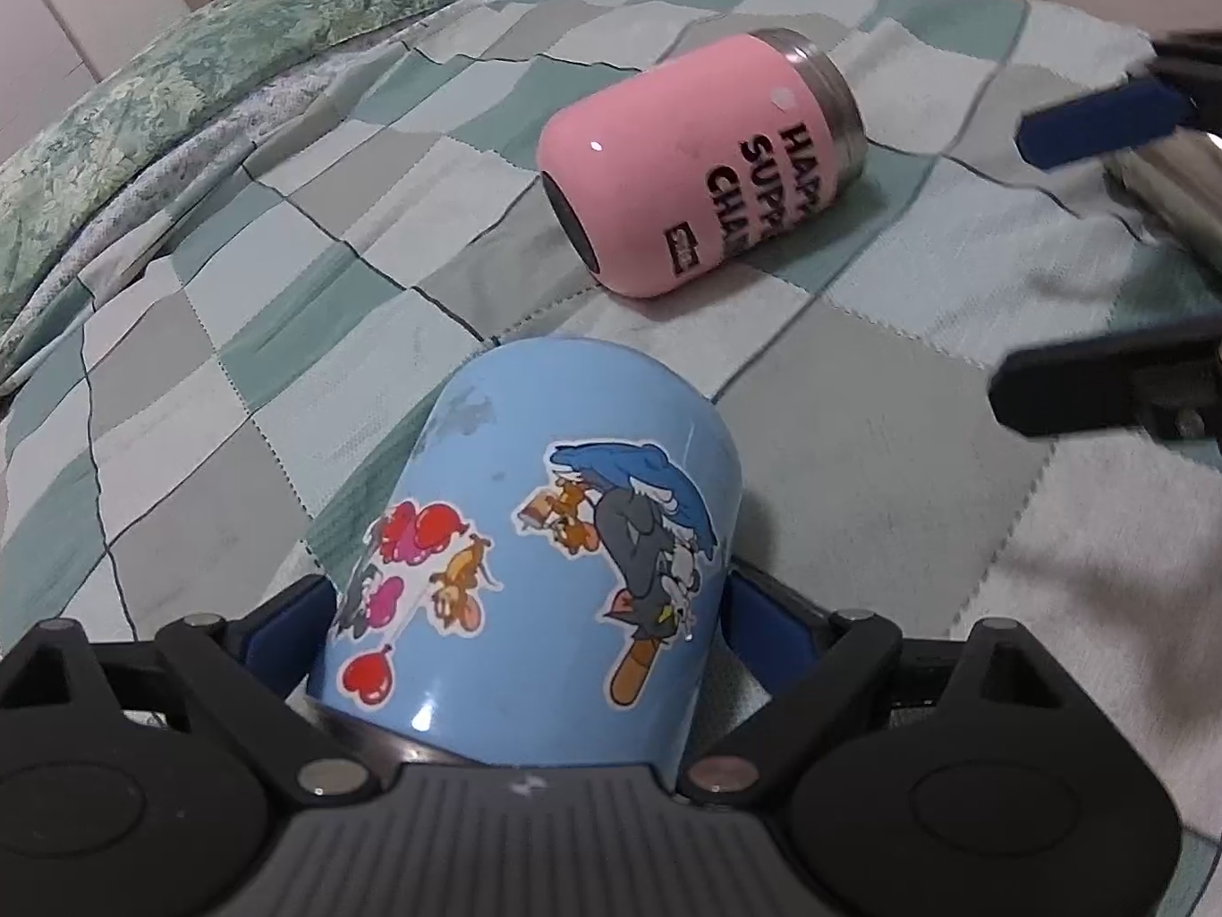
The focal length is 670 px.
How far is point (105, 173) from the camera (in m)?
0.504
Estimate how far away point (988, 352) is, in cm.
17.8
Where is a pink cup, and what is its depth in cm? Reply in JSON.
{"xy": [710, 153], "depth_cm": 20.9}
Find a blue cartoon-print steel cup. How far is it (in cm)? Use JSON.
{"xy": [536, 585], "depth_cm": 10.7}
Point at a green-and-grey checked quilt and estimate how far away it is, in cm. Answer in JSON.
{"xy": [208, 444], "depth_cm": 29.7}
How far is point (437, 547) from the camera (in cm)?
11.3
